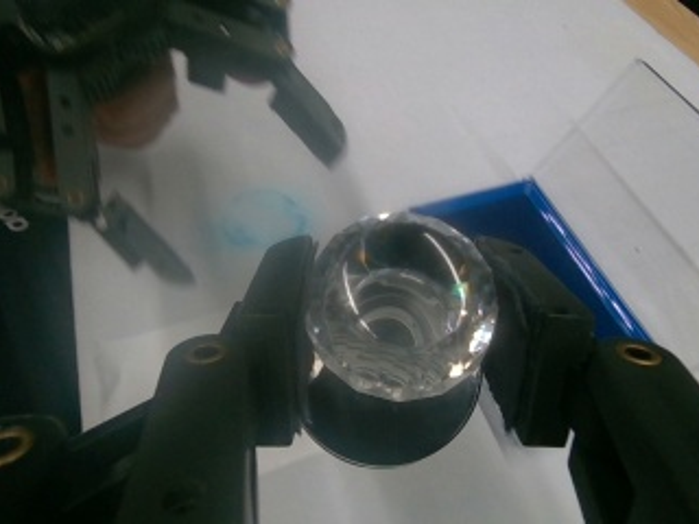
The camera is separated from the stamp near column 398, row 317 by nine centimetres.
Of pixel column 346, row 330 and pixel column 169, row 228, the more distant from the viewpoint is pixel column 169, row 228.
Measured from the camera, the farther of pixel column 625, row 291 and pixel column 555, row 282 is pixel column 625, row 291.
